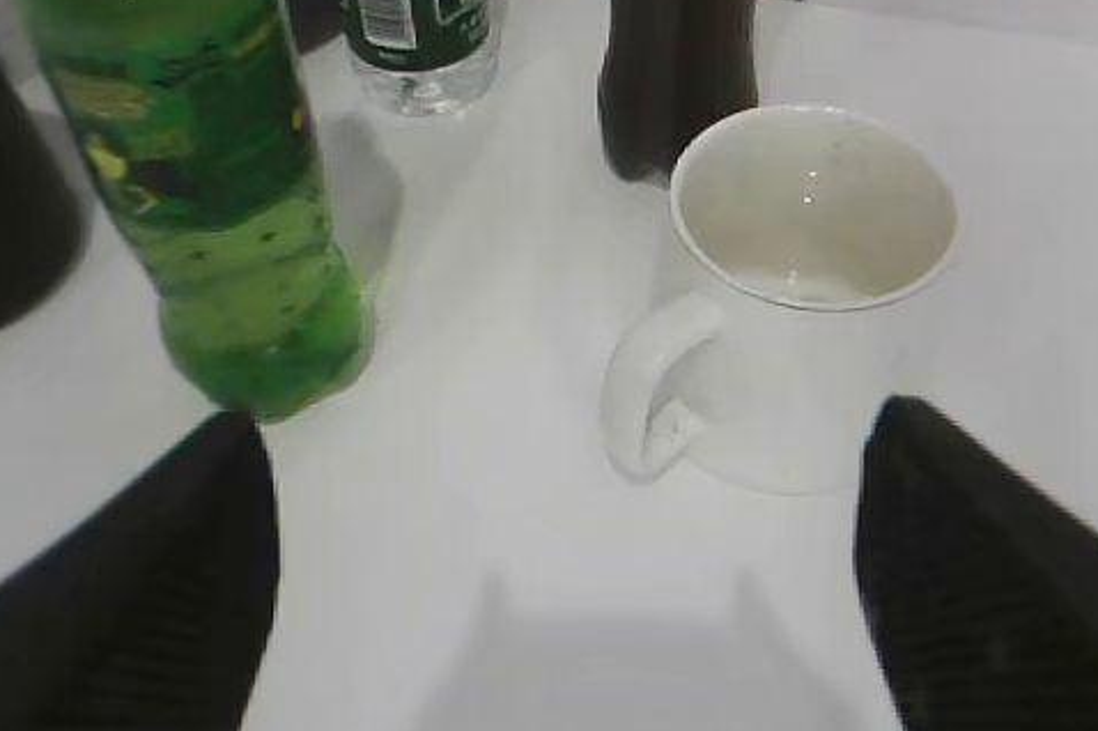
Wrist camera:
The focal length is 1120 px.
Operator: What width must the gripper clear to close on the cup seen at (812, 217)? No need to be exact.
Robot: 6 centimeters
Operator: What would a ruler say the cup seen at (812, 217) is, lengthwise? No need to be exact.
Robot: 11 centimeters
